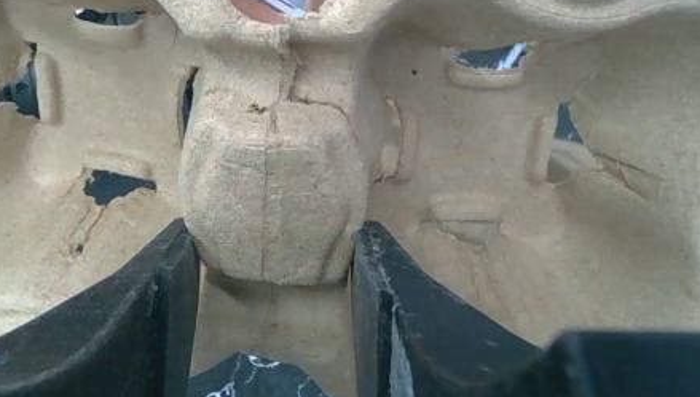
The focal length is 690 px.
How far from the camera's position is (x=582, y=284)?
0.532ft

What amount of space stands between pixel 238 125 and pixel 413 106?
0.051m

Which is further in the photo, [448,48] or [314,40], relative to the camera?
[448,48]

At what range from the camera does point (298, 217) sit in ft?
0.420

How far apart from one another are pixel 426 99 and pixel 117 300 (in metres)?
0.088

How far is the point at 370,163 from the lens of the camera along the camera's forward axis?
138 mm

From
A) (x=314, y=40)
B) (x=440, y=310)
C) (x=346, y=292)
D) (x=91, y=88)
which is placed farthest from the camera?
(x=91, y=88)

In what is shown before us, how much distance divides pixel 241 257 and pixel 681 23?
0.093m

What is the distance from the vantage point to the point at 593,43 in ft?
0.490

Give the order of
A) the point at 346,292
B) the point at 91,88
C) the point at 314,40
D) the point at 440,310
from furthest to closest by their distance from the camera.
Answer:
1. the point at 91,88
2. the point at 346,292
3. the point at 314,40
4. the point at 440,310

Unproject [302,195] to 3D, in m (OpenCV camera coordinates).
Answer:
(-0.009, -0.001, 0.126)

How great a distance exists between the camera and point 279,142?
0.121m

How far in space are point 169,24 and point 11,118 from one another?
4.9cm

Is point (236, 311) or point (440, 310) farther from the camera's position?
point (236, 311)

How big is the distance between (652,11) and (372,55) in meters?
0.051

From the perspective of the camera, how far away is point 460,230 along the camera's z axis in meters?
0.169

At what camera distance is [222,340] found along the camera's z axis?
0.482 feet

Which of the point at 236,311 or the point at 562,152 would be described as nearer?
the point at 236,311

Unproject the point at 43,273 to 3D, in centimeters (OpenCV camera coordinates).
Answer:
(-7.2, 1.8, 16.0)

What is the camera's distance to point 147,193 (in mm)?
168

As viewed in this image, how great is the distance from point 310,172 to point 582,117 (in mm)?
72

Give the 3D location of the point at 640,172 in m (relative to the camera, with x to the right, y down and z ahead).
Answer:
(0.063, -0.006, 0.153)

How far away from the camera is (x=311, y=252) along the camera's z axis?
13.2 cm
